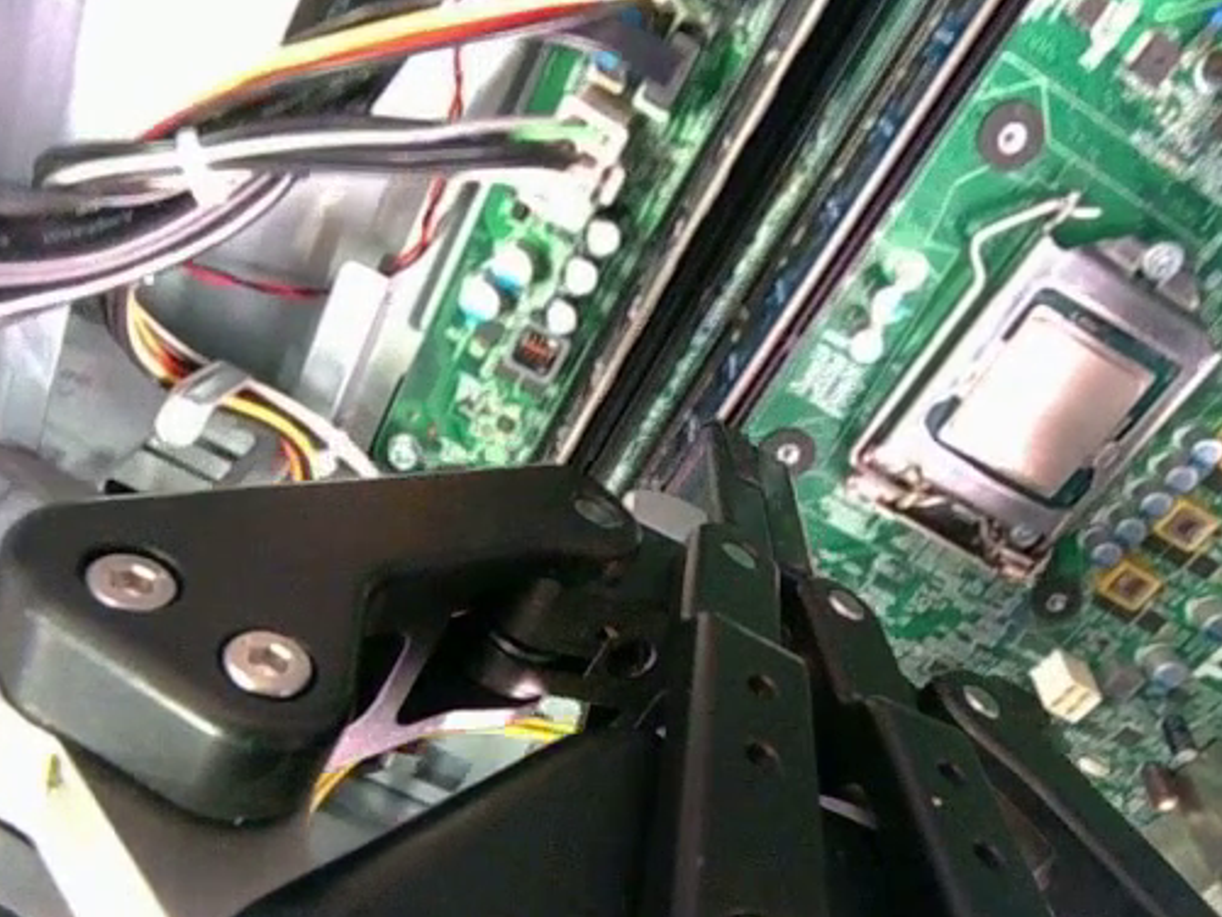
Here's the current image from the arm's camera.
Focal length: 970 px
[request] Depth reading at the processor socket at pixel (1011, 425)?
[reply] about 19.9 cm
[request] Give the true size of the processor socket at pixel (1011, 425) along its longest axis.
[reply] about 6.6 cm
